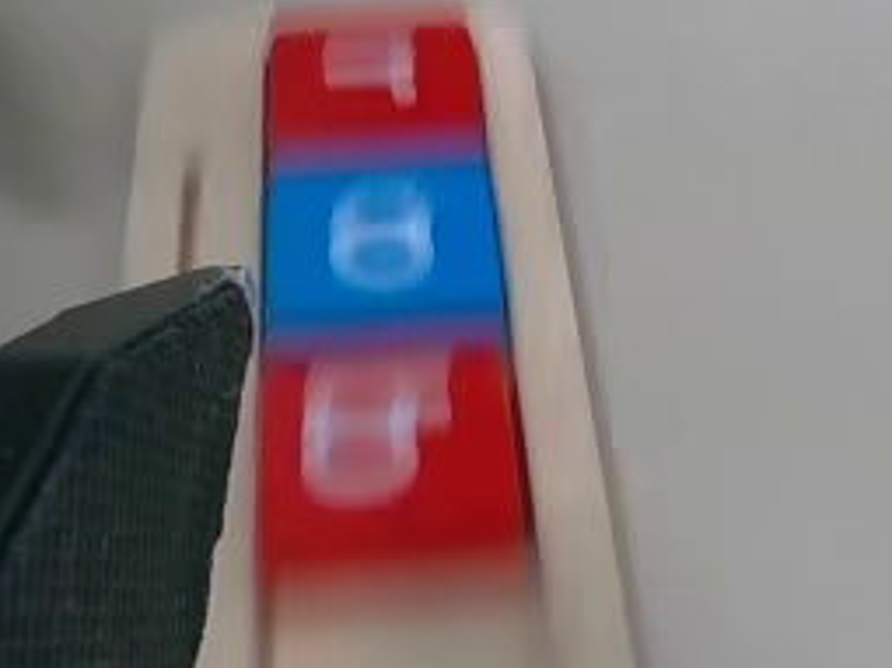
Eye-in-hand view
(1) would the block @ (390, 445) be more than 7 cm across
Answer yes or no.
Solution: no
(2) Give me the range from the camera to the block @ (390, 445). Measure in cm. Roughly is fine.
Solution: 17 cm
